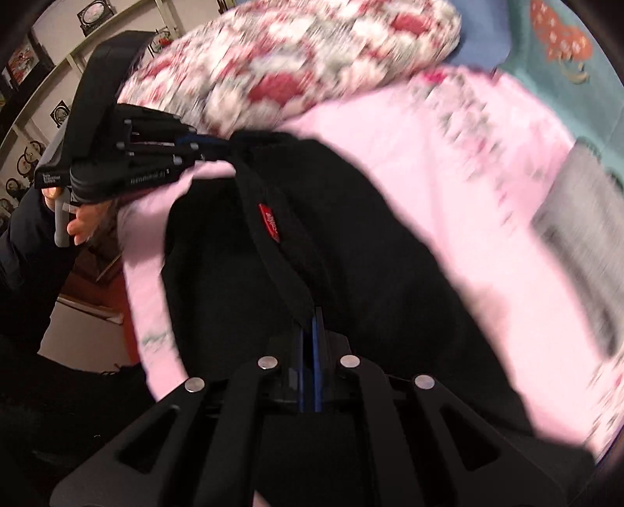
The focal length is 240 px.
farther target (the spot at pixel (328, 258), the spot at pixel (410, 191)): the spot at pixel (410, 191)
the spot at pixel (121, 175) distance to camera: 5.1 inches
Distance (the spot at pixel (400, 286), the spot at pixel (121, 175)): 9.5 inches
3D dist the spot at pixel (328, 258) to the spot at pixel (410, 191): 5.2 inches
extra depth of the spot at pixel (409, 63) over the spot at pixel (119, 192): 6.8 inches
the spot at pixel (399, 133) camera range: 11.3 inches
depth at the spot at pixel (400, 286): 7.6 inches
